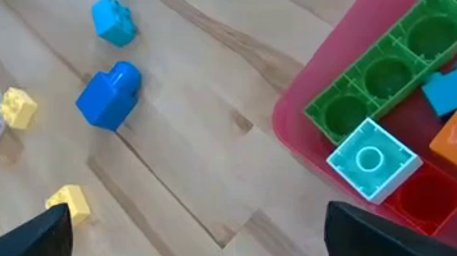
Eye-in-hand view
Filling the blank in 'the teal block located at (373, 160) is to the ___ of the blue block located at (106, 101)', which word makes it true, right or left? right
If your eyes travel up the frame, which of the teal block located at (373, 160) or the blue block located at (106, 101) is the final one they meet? the blue block
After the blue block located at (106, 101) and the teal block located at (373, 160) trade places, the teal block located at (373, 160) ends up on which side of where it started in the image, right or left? left
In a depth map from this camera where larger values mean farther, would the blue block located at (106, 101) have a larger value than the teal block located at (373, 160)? yes
